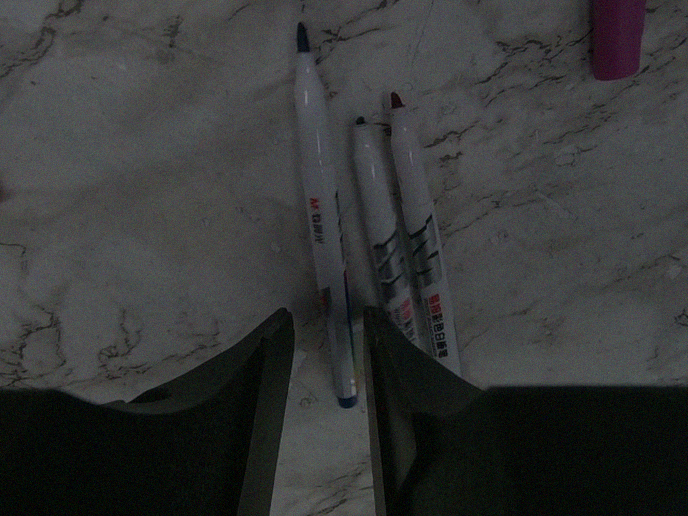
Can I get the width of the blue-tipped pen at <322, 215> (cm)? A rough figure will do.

1 cm

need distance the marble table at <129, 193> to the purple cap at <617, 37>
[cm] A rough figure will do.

14 cm

